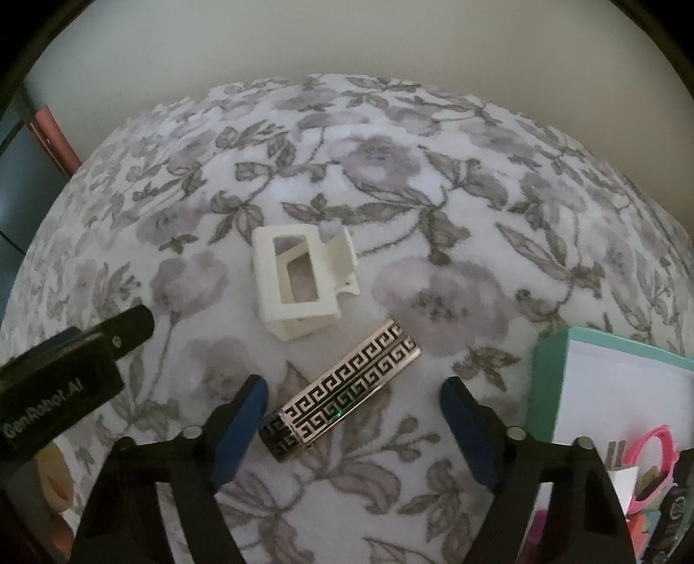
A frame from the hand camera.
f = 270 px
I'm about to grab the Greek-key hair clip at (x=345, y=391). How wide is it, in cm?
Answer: 2.0 cm
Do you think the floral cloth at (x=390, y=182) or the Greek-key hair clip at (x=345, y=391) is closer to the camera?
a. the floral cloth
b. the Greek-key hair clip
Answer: b.
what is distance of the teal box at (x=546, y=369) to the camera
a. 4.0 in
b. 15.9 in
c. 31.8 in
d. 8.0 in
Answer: a.
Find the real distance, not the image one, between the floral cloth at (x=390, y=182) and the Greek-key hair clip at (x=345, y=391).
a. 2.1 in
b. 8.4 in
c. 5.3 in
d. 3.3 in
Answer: c.
